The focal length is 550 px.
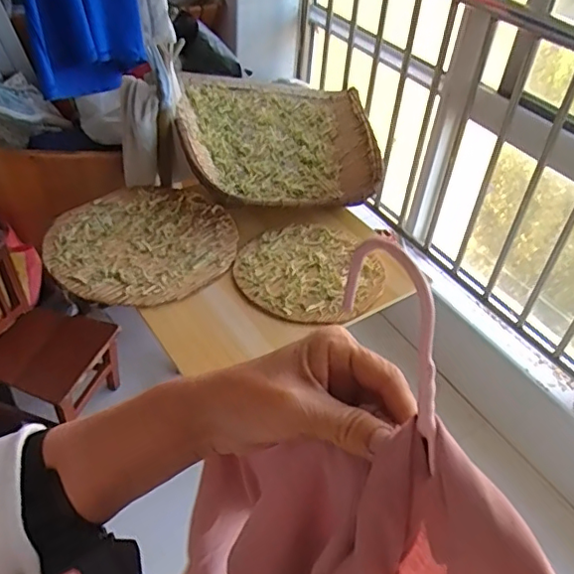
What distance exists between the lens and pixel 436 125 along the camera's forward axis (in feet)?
5.420

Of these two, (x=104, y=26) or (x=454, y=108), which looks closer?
(x=104, y=26)

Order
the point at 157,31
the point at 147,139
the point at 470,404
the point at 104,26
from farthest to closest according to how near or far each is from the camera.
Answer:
the point at 470,404, the point at 147,139, the point at 157,31, the point at 104,26

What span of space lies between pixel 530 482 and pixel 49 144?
173.8 cm

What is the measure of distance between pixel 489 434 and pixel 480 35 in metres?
1.143

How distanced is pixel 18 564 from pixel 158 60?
4.376 feet

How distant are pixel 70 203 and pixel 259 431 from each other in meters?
1.570

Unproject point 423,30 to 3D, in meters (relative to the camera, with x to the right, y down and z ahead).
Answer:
(0.372, -0.699, 1.503)

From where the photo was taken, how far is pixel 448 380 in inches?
68.73

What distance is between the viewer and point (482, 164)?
5.322 feet

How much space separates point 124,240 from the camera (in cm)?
143.4

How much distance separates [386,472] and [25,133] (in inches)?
65.21

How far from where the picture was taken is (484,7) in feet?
4.483

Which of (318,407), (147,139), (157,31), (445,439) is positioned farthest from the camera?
(147,139)

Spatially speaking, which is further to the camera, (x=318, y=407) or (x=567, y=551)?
(x=567, y=551)

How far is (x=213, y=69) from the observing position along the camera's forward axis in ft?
5.536

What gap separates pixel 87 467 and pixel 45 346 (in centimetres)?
138.1

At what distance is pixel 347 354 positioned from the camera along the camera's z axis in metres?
0.298

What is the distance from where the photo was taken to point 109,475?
1.062ft

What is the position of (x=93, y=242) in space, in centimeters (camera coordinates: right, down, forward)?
(-49.0, -11.2, 141.4)

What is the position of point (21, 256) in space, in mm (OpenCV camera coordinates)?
(-746, -85, 1566)

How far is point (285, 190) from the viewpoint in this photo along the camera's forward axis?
1624mm

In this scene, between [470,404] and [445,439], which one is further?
[470,404]
